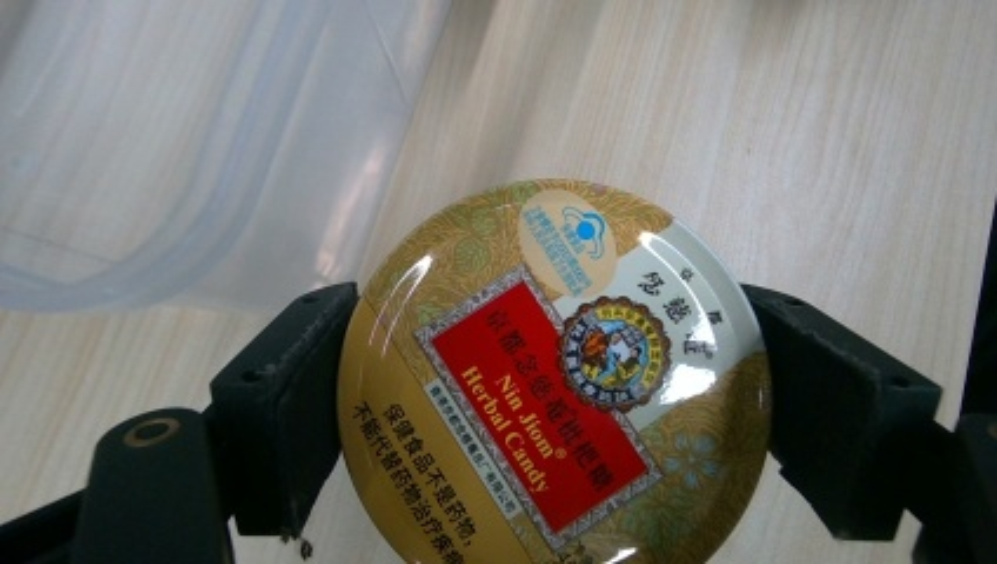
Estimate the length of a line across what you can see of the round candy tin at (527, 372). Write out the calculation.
True span ≈ 6.7 cm
Edge pixels: (342, 372), (767, 372)
Span in pixels = 767 - 342 = 425 px
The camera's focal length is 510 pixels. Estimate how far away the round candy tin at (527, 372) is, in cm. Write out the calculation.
Depth = focal length * true span / span in pixels = 510 * 6.7 / 425 = 8.0 cm
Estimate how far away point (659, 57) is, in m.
0.209
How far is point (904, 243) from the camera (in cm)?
19.5
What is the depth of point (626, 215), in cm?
8.1
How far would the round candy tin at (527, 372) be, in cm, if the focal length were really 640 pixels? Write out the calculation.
Depth = focal length * true span / span in pixels = 640 * 6.7 / 425 = 10.1 cm
